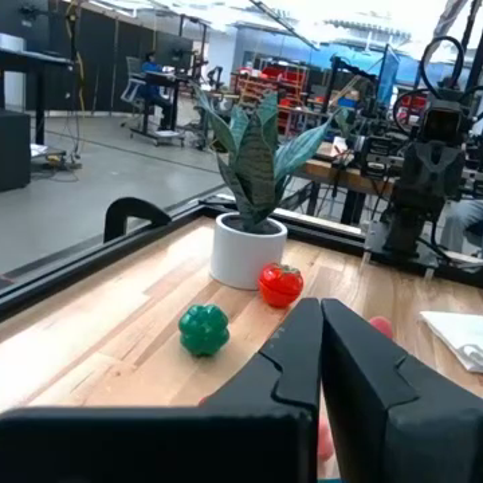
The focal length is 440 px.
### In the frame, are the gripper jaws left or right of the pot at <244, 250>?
right

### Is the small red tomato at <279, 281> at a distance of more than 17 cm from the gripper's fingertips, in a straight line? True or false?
true

